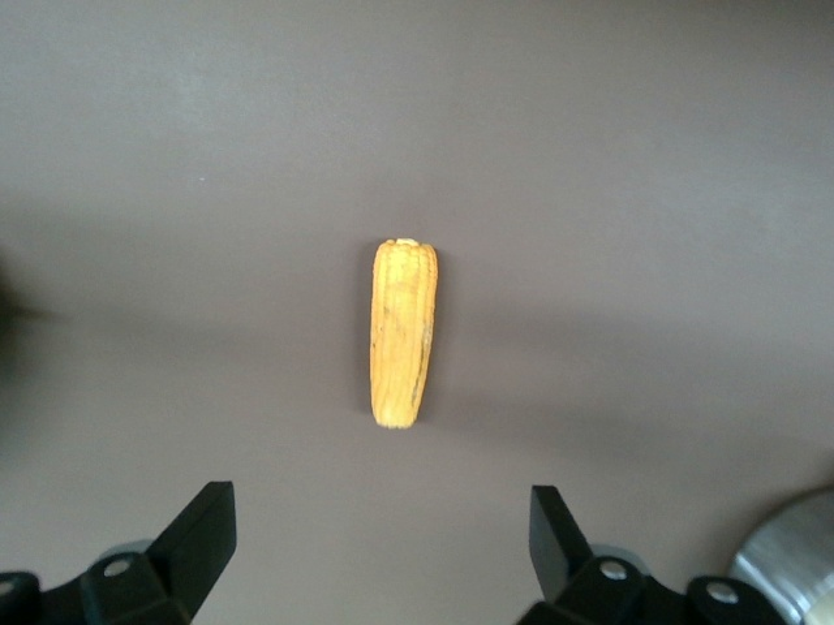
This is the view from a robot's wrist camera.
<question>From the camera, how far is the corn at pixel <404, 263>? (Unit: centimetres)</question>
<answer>37.7 centimetres</answer>
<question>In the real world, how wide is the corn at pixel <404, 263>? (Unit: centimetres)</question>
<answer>4.7 centimetres</answer>
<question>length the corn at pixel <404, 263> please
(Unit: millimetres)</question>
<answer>154 millimetres</answer>
